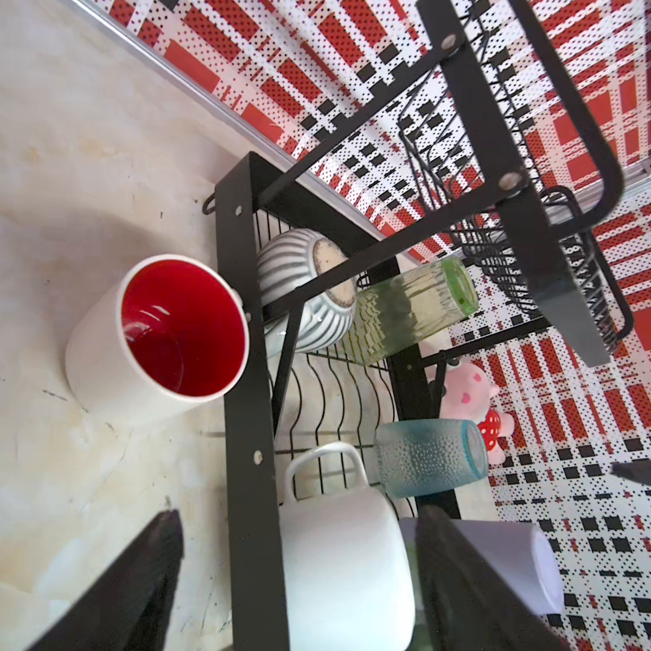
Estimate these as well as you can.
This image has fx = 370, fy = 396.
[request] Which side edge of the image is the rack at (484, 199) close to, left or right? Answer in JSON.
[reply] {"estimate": "right"}
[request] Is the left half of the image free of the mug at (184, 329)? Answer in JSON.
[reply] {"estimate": "no"}
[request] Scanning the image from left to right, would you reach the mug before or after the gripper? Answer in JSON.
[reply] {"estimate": "before"}
